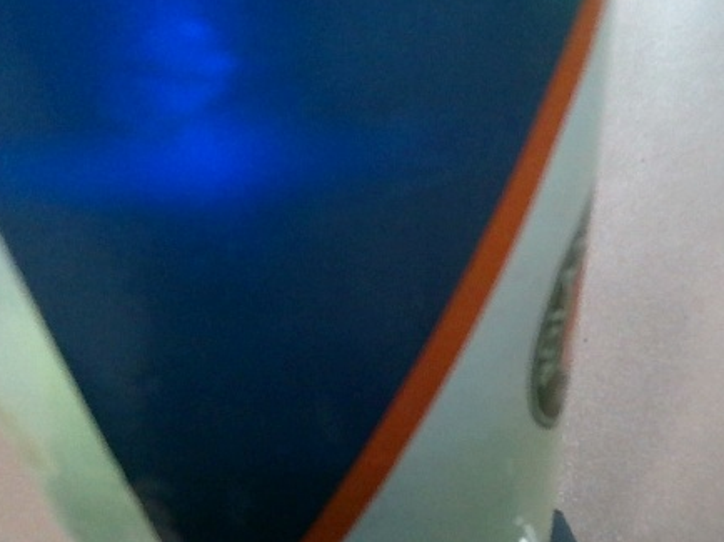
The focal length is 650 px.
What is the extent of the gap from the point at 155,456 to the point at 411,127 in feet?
0.131

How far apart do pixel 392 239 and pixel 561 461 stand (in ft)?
0.480

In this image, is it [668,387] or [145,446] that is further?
[668,387]

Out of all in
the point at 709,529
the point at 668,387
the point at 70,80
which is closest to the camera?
the point at 70,80

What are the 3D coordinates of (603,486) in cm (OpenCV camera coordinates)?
(6.9, 6.2, 17.8)

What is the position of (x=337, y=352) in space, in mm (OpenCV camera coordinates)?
(-2, 8, 61)

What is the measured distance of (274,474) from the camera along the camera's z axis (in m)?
0.065

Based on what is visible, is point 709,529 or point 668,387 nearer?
point 709,529

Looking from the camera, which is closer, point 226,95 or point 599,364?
point 226,95

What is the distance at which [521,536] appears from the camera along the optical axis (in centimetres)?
8.9

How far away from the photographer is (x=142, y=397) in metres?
0.061

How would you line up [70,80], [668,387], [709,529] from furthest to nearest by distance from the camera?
[668,387] → [709,529] → [70,80]

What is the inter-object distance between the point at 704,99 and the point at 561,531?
289 millimetres

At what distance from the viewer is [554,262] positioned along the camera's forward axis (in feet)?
0.224

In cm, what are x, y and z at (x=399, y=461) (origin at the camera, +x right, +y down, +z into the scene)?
(0.4, 2.0, 6.7)

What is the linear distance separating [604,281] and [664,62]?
204 millimetres

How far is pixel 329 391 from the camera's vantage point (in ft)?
0.204

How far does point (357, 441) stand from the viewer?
6.5 centimetres

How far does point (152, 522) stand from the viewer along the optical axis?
6.9 centimetres

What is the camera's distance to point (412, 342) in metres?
0.062

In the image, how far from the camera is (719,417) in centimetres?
18.9

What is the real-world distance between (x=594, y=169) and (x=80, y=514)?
0.248 meters
